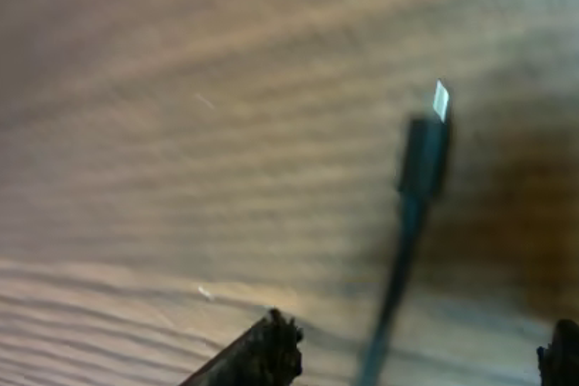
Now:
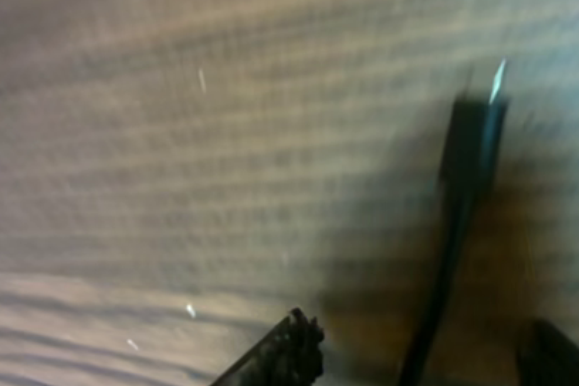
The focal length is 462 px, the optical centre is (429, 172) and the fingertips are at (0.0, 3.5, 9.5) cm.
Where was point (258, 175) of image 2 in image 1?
[264, 182]
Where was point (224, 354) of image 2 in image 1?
[237, 330]
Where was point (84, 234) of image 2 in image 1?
[122, 231]
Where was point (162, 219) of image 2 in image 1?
[184, 219]
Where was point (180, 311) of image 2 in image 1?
[201, 295]
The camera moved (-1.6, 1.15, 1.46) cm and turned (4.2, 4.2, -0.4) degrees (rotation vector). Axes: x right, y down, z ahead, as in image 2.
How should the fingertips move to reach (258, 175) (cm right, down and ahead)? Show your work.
In image 1: (264, 182)
Lens distortion: small
Corrected for the turn = (264, 182) rotated by (-4.2, -4.2, 0.4) degrees = (224, 216)
Disparity in y = 216 - 175 = 41 px
Pixels from centre = 216 - 172 = 44 px
Depth = (focal length · move down - pixels from centre · move ahead) / disparity = (462 · 1.15 - 44 · 1.46) / 41 = (531.3 - 64.24) / 41 = 467.06 / 41 = 11.4 cm
Right of the camera = (x - centre x) · depth / focal length = (258 - 429) · 11.4 / 462 = -4.2 cm
Down from the camera = (y - centre y) · depth / focal length = (175 - 172) · 11.4 / 462 = 0.1 cm
Offset = (right, down, depth) - fingertips = (-4.2, 0.1, 11.4) - (0.0, 3.5, 9.5) = (-4.2, -3.4, 1.9) cm
Between the fingers? no
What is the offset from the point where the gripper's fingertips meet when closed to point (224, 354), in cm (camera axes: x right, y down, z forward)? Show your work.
In image 1: (237, 330)
Lens distortion: small
Corrected for the turn = (237, 330) rotated by (-4.2, -4.2, 0.4) degrees = (188, 374)
Disparity in x = 188 - 224 = -36 px
Pixels from centre = 188 - 429 = -241 px
Depth = (focal length · move right - pixels from centre · move ahead) / disparity = (462 · (-1.6) - (-241) · 1.46) / (-36) = (-739.2 - (-351.86)) / (-36) = -387.34 / (-36) = 10.8 cm
Right of the camera = (x - centre x) · depth / focal length = (224 - 429) · 10.8 / 462 = -4.8 cm
Down from the camera = (y - centre y) · depth / focal length = (354 - 172) · 10.8 / 462 = 4.3 cm
Offset = (right, down, depth) - fingertips = (-4.8, 4.3, 10.8) - (0.0, 3.5, 9.5) = (-4.8, 0.8, 1.3) cm
Between the fingers? maybe
